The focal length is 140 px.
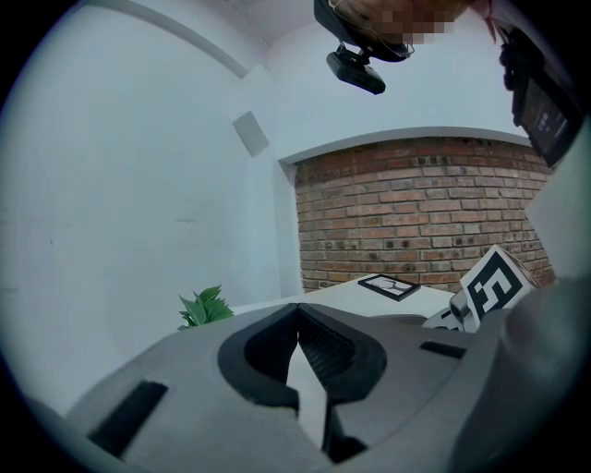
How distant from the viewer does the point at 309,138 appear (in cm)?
63.7

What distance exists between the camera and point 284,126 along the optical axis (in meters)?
0.699

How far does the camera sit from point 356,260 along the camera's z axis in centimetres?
70.5

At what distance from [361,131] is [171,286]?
1010 mm

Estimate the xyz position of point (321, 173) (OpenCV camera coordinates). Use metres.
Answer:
(0.156, -0.371, 0.777)

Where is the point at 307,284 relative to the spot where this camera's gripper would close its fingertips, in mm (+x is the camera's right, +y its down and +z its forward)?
(70, 253, 739)

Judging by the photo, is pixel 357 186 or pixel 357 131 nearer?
pixel 357 131

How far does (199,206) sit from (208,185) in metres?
0.109

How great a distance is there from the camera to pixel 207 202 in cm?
53.4

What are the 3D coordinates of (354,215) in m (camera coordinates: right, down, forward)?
(0.312, -0.106, 0.705)

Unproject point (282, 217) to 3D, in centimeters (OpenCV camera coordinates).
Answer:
(-7.4, -9.9, 75.7)

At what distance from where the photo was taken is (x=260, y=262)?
0.748 m

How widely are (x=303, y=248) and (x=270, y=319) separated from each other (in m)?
0.779

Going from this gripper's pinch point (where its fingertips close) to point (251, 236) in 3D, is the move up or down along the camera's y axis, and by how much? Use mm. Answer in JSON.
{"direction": "up", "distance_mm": 51}

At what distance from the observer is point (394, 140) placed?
0.568 meters

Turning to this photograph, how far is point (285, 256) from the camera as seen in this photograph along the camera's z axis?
2.499 ft

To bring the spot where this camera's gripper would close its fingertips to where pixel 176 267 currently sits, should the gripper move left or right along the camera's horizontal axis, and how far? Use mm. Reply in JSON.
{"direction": "left", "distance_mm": 440}

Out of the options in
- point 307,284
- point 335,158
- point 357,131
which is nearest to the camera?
point 357,131

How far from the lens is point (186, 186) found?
45.6cm

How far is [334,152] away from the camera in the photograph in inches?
28.84

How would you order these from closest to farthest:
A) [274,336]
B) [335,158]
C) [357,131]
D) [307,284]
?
1. [274,336]
2. [357,131]
3. [335,158]
4. [307,284]

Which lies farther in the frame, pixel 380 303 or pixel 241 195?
pixel 241 195

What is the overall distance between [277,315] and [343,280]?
0.741 metres

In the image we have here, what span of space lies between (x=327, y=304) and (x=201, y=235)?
0.545 metres

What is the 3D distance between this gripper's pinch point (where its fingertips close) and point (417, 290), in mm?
550

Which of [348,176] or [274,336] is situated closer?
[274,336]

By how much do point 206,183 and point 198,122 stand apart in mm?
312
